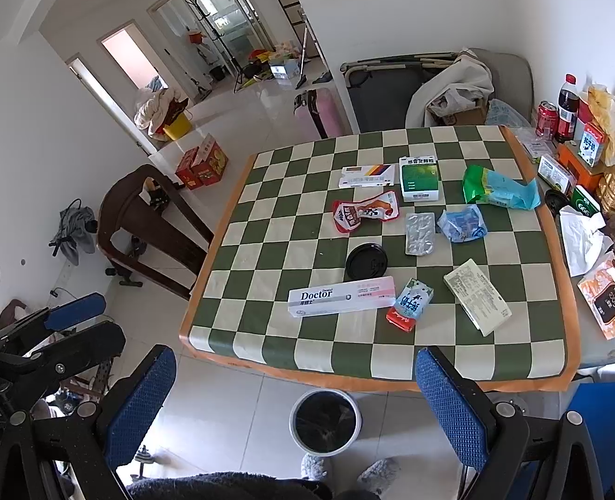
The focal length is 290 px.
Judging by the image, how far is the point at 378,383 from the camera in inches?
19.02

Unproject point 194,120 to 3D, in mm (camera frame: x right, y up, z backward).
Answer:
(-1647, 1952, -3736)

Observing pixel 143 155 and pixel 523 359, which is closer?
pixel 523 359

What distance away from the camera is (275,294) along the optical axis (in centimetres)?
61.8

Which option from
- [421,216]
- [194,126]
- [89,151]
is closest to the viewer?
[421,216]

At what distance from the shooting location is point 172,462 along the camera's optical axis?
3.740ft

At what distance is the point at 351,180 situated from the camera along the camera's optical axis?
732mm

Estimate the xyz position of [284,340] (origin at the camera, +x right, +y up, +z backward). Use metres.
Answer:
(-0.045, -0.178, -0.548)

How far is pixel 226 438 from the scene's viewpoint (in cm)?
115.9

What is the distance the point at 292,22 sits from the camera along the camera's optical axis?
307.5 centimetres

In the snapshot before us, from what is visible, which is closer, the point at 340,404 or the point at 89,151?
the point at 340,404

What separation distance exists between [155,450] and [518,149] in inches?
84.77

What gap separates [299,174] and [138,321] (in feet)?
5.793

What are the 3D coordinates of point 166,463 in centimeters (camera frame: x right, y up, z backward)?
(-79.2, -120.9, -114.5)

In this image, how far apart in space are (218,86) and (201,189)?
3123mm

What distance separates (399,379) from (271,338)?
0.875ft

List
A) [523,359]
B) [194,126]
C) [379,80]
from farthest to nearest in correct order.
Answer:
[194,126], [379,80], [523,359]

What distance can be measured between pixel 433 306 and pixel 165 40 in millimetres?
5093

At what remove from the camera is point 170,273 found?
1974 millimetres

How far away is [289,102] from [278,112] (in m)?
0.199

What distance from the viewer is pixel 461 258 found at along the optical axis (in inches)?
19.99

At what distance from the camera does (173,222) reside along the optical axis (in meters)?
2.361

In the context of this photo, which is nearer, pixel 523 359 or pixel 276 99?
pixel 523 359
